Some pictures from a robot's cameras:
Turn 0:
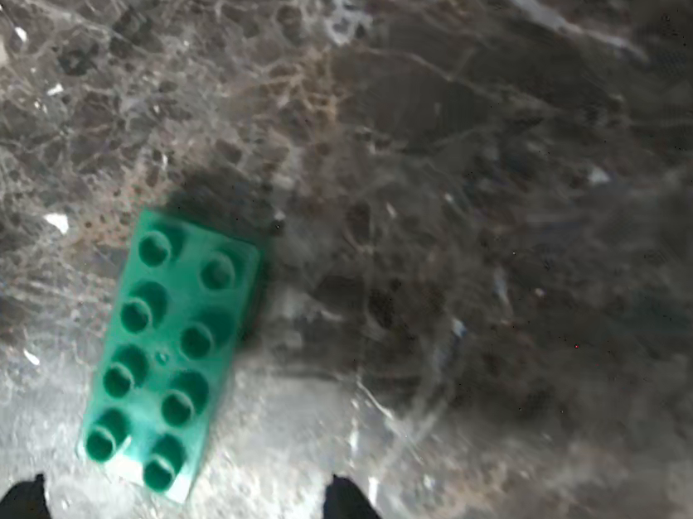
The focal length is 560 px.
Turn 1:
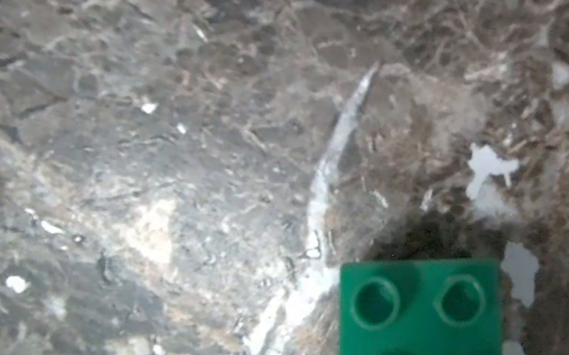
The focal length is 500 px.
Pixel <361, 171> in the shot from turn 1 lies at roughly 4 inches from the camera.
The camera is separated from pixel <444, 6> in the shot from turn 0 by 6 inches.
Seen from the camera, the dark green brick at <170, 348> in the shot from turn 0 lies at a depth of 5 inches.
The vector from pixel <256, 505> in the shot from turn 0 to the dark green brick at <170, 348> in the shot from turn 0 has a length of 2 inches.
